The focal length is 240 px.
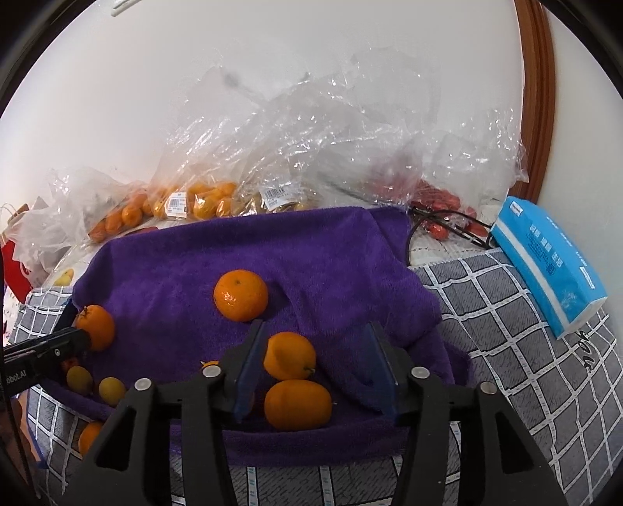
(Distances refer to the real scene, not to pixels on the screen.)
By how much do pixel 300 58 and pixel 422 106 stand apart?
0.231 meters

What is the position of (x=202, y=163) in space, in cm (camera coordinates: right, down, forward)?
(-16.4, -14.7, 29.7)

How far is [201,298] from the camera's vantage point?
0.640ft

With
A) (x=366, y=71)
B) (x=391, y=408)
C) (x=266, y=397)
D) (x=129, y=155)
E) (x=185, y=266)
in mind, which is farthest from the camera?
(x=129, y=155)

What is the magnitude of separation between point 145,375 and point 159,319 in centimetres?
5.5

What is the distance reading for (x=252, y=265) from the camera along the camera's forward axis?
22.5 centimetres

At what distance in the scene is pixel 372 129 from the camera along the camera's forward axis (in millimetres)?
207

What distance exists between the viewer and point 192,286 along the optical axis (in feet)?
0.680

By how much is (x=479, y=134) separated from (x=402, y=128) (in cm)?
19.0

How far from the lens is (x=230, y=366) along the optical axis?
78 millimetres

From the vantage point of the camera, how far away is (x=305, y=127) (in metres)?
0.243

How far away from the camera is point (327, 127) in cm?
22.9

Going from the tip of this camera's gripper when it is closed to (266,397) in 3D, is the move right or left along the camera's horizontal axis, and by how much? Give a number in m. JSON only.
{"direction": "left", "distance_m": 0.028}

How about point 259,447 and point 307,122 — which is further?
point 307,122

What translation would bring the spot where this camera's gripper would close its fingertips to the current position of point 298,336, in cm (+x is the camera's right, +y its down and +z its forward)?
(-1.2, 0.5, 0.7)

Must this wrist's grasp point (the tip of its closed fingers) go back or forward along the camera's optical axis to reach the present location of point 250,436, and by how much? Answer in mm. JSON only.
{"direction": "back", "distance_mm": 42}

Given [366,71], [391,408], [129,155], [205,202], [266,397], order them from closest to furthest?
1. [391,408]
2. [266,397]
3. [366,71]
4. [205,202]
5. [129,155]

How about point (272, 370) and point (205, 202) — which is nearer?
point (272, 370)

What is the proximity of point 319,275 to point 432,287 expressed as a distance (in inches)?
4.09

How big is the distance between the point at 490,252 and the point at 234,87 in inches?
14.20

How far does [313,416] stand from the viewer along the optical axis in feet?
0.339

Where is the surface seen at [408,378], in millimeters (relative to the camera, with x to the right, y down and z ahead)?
(32, 39, 72)

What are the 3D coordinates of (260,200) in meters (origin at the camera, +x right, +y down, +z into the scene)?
(-0.069, -0.080, 0.282)

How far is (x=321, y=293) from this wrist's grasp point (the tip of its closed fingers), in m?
0.068

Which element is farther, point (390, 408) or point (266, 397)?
point (266, 397)

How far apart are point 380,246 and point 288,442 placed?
15.8 cm

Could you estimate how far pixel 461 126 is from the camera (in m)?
0.315
